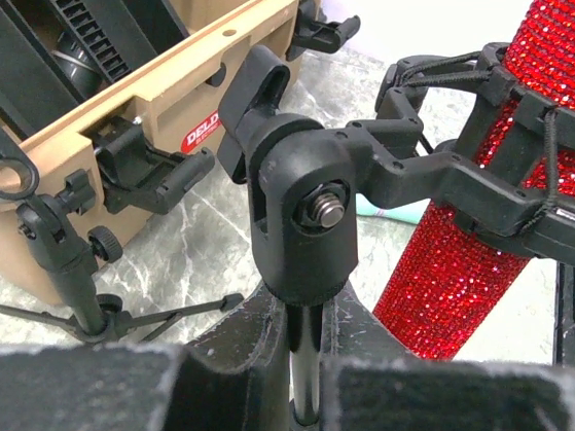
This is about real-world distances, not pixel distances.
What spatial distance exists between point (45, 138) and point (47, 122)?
0.173m

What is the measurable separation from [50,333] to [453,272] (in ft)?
1.128

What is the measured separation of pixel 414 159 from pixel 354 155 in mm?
16

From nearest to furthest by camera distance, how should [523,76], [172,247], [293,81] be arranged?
[523,76], [172,247], [293,81]

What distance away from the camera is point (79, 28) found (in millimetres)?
396

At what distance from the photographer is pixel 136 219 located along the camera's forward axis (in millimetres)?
411

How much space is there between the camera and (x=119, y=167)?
30.5 centimetres

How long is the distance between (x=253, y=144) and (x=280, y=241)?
1.8cm

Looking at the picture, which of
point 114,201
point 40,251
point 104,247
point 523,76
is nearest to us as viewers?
point 523,76

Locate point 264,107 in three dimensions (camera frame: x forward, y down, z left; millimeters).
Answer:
(89, -21, 4)

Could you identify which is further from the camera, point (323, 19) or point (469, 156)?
point (323, 19)

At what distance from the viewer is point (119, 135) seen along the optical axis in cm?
30.0

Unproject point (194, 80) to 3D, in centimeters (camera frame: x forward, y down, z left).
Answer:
(33.8, -10.0, 6.8)

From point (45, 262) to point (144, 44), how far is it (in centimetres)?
34.0

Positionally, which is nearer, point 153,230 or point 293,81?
point 153,230

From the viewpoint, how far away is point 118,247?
25.7 centimetres

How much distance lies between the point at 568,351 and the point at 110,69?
19.99 inches

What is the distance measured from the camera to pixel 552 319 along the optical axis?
433mm

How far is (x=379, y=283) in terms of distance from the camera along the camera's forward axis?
1.433 ft

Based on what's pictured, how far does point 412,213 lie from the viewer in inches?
19.27

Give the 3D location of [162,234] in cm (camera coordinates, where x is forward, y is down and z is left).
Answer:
(44.3, 1.8, 12.0)

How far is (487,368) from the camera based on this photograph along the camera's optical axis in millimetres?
32

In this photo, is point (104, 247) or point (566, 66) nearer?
point (566, 66)
